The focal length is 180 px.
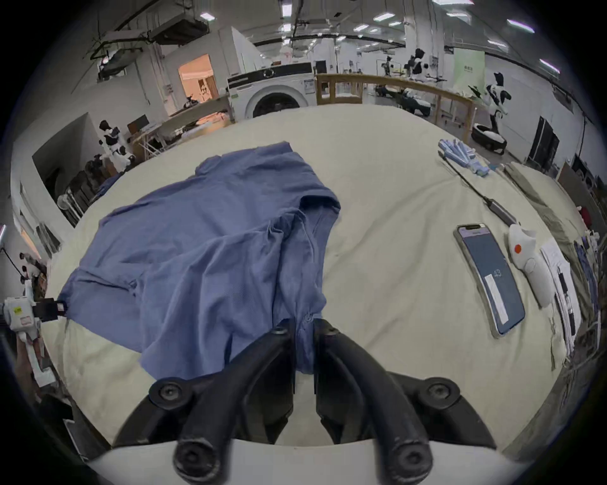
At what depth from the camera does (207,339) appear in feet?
0.344

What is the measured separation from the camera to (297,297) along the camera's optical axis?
0.116m

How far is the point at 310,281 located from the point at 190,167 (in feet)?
1.613

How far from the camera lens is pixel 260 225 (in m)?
0.152

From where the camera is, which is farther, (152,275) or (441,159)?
(441,159)

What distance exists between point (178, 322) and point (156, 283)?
0.158 feet

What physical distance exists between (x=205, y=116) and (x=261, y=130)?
3.484ft

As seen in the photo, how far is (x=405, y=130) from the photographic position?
1.378 feet

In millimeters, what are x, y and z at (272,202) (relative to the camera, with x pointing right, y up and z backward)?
(-34, 44, -194)

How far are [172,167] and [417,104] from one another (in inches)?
163.18

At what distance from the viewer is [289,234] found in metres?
0.149

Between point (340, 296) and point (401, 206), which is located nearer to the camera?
point (340, 296)

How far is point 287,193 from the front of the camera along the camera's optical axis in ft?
0.703

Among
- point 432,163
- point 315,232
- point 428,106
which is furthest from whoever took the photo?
point 428,106

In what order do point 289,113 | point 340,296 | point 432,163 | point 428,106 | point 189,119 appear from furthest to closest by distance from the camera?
point 428,106 > point 189,119 > point 289,113 > point 432,163 > point 340,296

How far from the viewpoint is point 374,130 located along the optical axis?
1.353 feet

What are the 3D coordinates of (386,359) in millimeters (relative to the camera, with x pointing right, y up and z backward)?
(65, -92, -112)

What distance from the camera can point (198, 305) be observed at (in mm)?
116

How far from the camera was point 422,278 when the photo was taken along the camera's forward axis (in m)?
0.149

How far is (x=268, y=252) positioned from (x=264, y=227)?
2.7 cm

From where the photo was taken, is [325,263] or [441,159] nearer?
[325,263]

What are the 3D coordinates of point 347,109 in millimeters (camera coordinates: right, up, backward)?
(188, 571, -620)

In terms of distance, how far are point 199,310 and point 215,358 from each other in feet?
0.124
